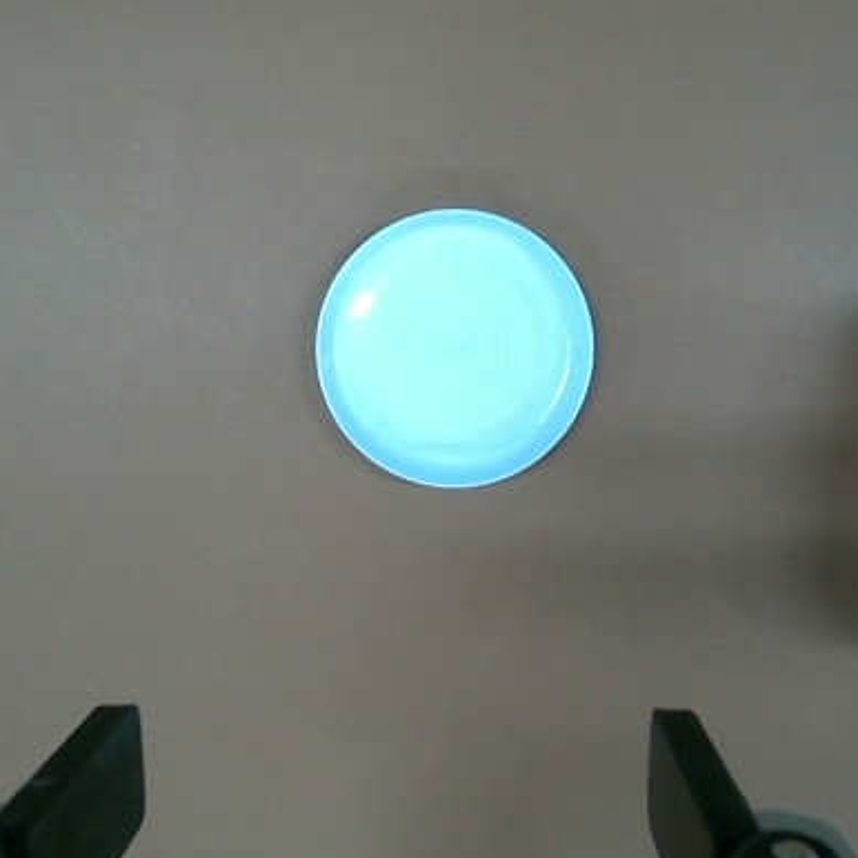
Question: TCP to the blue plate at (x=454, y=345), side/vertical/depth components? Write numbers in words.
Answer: one centimetre right / eight centimetres up / forty-three centimetres forward

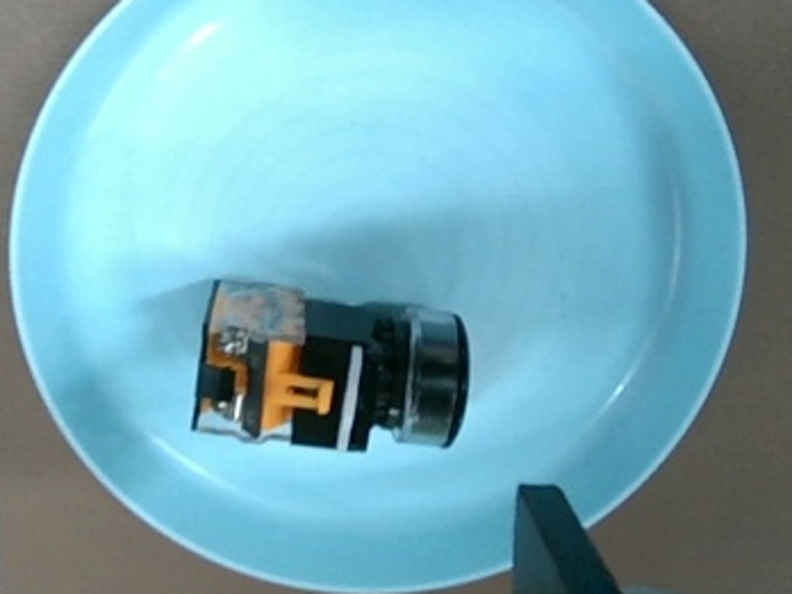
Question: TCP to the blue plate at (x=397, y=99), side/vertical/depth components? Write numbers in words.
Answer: three centimetres right / eight centimetres up / seven centimetres forward

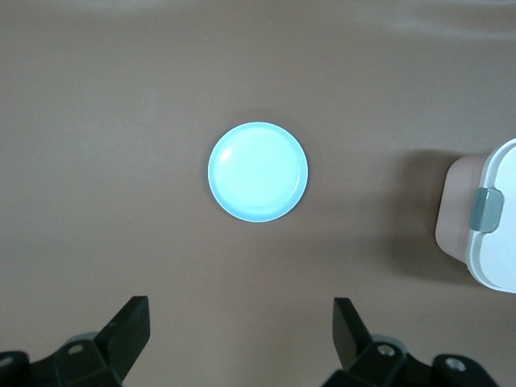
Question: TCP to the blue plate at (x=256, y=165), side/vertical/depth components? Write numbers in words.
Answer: zero centimetres right / eight centimetres up / forty-four centimetres forward

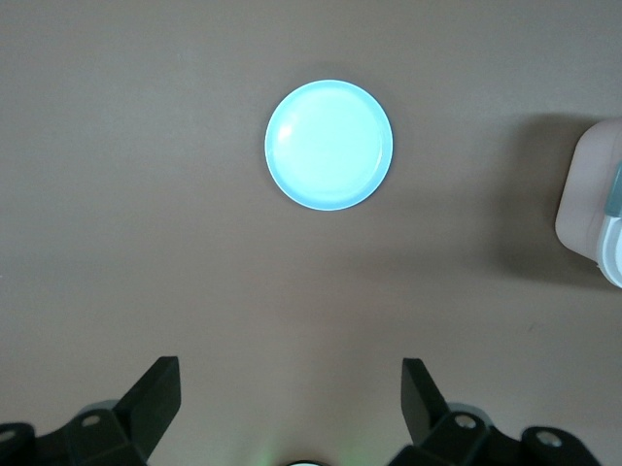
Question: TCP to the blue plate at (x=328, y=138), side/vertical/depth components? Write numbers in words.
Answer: three centimetres right / seventeen centimetres up / forty-one centimetres forward

